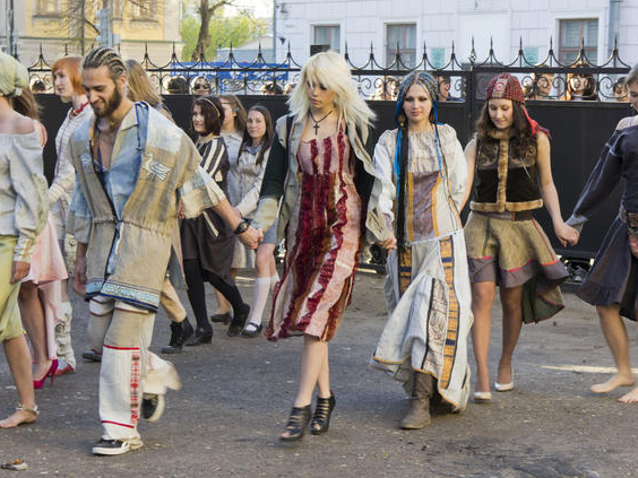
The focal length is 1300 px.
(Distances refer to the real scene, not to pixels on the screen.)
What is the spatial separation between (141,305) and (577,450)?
2.17 meters

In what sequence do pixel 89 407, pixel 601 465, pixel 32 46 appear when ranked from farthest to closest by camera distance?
pixel 32 46, pixel 89 407, pixel 601 465

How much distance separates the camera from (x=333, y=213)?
6.33m

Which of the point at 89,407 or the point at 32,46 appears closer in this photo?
the point at 89,407

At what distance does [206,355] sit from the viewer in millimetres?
8656

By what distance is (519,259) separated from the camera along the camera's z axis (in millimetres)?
7164

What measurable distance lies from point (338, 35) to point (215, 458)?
31097 millimetres

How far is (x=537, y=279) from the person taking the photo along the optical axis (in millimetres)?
7322

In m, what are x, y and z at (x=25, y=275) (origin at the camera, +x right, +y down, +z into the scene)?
(-1.40, 0.17, 6.17)

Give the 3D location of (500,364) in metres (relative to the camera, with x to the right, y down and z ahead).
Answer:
(1.03, 0.72, 7.47)

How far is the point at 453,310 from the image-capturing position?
261 inches

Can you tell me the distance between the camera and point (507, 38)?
3260 cm

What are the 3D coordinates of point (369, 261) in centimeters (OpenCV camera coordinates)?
(48, 22, 1244)

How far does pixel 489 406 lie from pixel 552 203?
1.15 m

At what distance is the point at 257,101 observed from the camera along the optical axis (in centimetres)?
1269

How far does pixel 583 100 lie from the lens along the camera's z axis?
10.8 m

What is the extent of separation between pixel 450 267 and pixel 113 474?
6.77ft

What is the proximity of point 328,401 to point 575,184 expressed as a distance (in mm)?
4946

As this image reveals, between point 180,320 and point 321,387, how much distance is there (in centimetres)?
192

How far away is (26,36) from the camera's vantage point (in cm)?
5938

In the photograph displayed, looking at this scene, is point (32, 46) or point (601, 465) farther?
point (32, 46)

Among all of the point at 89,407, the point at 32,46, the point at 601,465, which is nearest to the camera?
the point at 601,465

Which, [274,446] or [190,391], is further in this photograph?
[190,391]
